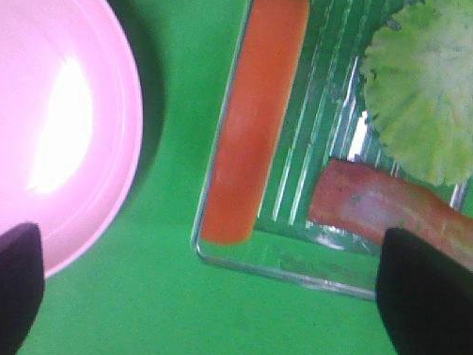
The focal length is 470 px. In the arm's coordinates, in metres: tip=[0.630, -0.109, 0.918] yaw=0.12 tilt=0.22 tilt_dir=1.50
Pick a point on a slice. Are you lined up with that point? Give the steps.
Slice: at (267, 63)
Spot straight below the gripper: (207, 210)
Offset right in the picture ≈ 0.018 m
Offset up in the picture ≈ 0.050 m
Picture right, in the arm's axes = (cos(yaw), sin(yaw)) = (cos(0.12), sin(0.12)) = (0.993, 0.120)
Picture up, in the arm's axes = (-sin(yaw), cos(yaw)) = (-0.120, 0.993)
Move = offset right × picture right + offset up × picture up = 0.018 × (0.993, 0.120) + 0.050 × (-0.120, 0.993) = (0.012, 0.052) m
New position = tip + move = (0.630, -0.109) + (0.012, 0.052) = (0.642, -0.057) m
Distance to move = √(0.012² + 0.052²) = 0.053 m
Lined up (within 0.02 m)? 0.053 ≥ 0.02, so no
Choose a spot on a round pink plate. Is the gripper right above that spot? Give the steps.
Round pink plate: at (27, 94)
Spot straight below the gripper: (207, 210)
Offset right in the picture ≈ -0.094 m
Offset up in the picture ≈ 0.032 m
Picture right, in the arm's axes = (cos(yaw), sin(yaw)) = (cos(0.12), sin(0.12)) = (0.993, 0.120)
Picture up, in the arm's axes = (-sin(yaw), cos(yaw)) = (-0.120, 0.993)
Move = offset right × picture right + offset up × picture up = -0.094 × (0.993, 0.120) + 0.032 × (-0.120, 0.993) = (-0.097, 0.020) m
New position = tip + move = (0.630, -0.109) + (-0.097, 0.020) = (0.533, -0.089) m
Distance to move = √((-0.097)² + 0.020²) = 0.099 m
Lined up (within 0.02 m)? 0.099 ≥ 0.02, so no
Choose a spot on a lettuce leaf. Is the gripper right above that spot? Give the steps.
Lettuce leaf: at (438, 91)
Spot straight below the gripper: (207, 210)
Offset right in the picture ≈ 0.140 m
Offset up in the picture ≈ 0.036 m
Picture right, in the arm's axes = (cos(yaw), sin(yaw)) = (cos(0.12), sin(0.12)) = (0.993, 0.120)
Picture up, in the arm's axes = (-sin(yaw), cos(yaw)) = (-0.120, 0.993)
Move = offset right × picture right + offset up × picture up = 0.140 × (0.993, 0.120) + 0.036 × (-0.120, 0.993) = (0.135, 0.053) m
New position = tip + move = (0.630, -0.109) + (0.135, 0.053) = (0.765, -0.056) m
Distance to move = √(0.135² + 0.053²) = 0.145 m
Lined up (within 0.02 m)? 0.145 ≥ 0.02, so no
